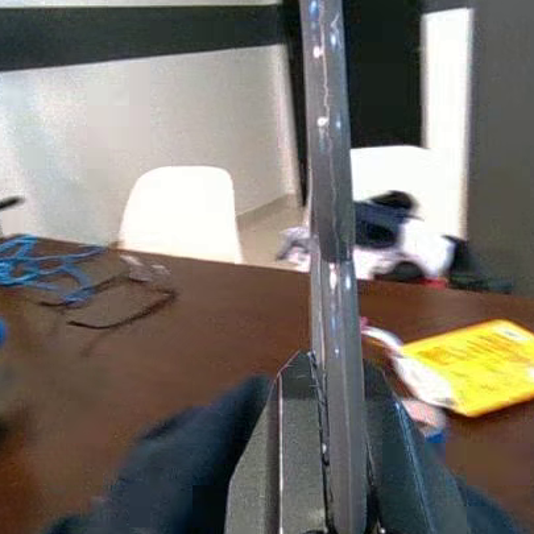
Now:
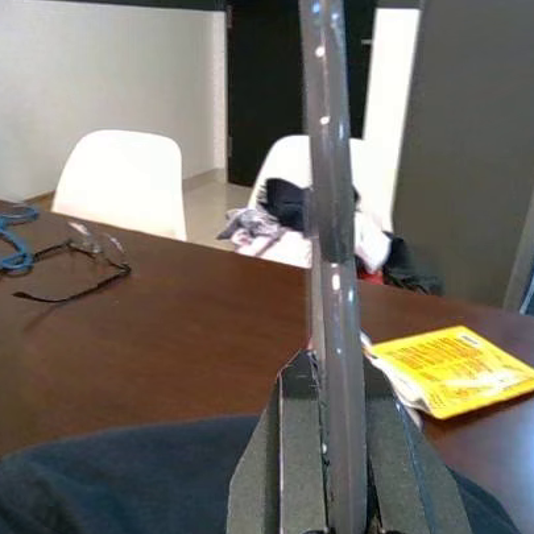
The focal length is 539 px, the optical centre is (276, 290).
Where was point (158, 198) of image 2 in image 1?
[213, 226]
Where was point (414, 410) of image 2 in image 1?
[438, 408]
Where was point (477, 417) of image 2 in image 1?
[515, 412]
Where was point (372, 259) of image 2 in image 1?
[428, 263]
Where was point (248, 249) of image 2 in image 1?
[303, 266]
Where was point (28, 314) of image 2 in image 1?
[84, 340]
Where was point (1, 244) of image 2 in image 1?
[67, 281]
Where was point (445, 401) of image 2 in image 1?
[475, 397]
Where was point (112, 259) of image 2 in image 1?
[160, 285]
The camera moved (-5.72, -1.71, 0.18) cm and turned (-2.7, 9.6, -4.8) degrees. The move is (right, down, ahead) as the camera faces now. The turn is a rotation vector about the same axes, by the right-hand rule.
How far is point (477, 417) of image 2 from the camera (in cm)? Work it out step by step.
In image 1: (515, 412)
Lens distortion: small
Without the rotation = (515, 412) rotated by (2.7, -9.6, 4.8) degrees = (403, 394)
Disparity in x = 403 - 477 = -74 px
Pixels from centre = 403 - 276 = 127 px
Depth = (focal length * move right - pixels from centre * move ahead) / disparity = (539 * (-5.72) - 127 * 0.18) / (-74) = (-3083.08 - 22.86) / (-74) = -3105.94 / (-74) = 42.0 cm
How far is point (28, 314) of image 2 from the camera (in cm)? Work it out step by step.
In image 1: (84, 340)
Lens distortion: small
Without the rotation = (84, 340) rotated by (2.7, -9.6, 4.8) degrees = (-27, 296)
Disparity in x = -27 - 28 = -55 px
Pixels from centre = -27 - 276 = -303 px
Depth = (focal length * move right - pixels from centre * move ahead) / disparity = (539 * (-5.72) - (-303) * 0.18) / (-55) = (-3083.08 - (-54.54)) / (-55) = -3028.54 / (-55) = 55.1 cm
